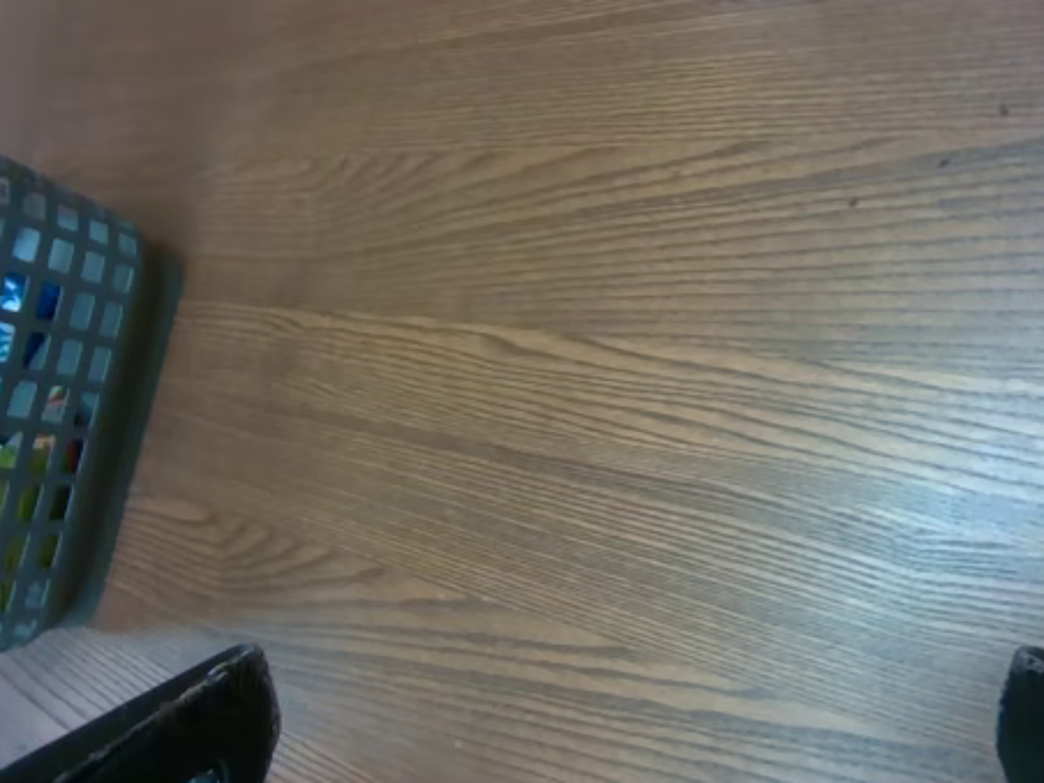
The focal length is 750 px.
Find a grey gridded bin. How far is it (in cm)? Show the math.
Position in the image: (35, 280)
Edges: (40, 176), (40, 629)
Span in pixels = 629 - 176 = 453 px
Actual span: about 34.3 cm
Depth = focal length * actual span / span in pixels = 750 * 34.3 / 453 = 56.8 cm
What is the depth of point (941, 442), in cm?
34.5
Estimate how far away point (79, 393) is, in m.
0.572
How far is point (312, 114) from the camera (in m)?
0.604
